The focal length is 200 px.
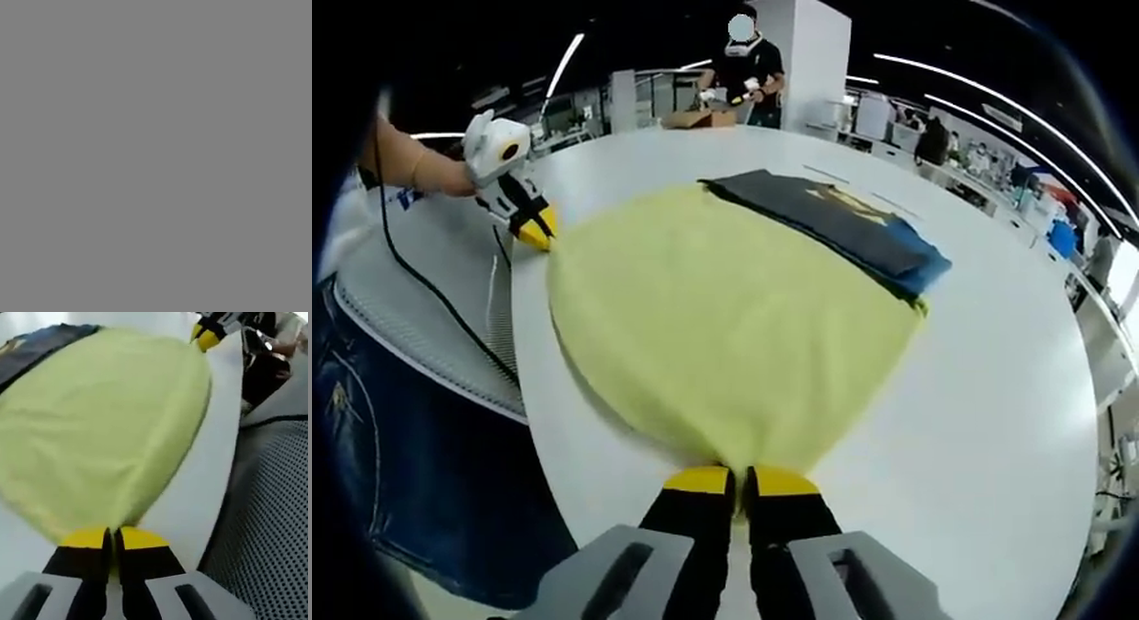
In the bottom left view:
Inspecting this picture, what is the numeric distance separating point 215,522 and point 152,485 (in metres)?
0.058

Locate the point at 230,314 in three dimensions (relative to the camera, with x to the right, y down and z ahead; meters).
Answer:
(0.149, -0.245, 0.241)

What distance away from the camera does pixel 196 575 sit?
6.9 centimetres

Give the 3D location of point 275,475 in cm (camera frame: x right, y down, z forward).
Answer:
(9.9, 1.1, 13.6)

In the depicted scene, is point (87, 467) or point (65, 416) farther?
point (65, 416)

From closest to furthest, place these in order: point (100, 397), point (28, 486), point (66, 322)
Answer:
1. point (28, 486)
2. point (100, 397)
3. point (66, 322)

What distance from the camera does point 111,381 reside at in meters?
0.212

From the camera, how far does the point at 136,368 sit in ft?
0.767

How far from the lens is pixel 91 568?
0.071 metres

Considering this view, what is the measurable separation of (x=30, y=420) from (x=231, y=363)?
1.035 ft

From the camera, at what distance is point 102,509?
0.128m

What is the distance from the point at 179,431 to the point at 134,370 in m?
0.116

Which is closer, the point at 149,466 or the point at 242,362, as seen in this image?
the point at 149,466

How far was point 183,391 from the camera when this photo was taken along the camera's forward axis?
21.3 cm

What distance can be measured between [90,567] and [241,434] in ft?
0.670

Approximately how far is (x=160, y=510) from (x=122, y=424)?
0.085 metres

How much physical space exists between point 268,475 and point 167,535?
96mm

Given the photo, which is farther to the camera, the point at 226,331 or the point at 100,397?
the point at 226,331

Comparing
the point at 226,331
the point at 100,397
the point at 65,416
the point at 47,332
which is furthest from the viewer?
the point at 47,332

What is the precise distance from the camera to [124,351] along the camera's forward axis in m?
0.259

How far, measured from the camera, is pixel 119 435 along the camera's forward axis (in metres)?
0.165

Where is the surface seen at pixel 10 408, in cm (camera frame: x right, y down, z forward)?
(-16.0, -6.3, 17.0)

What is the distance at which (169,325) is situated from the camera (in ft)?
1.219
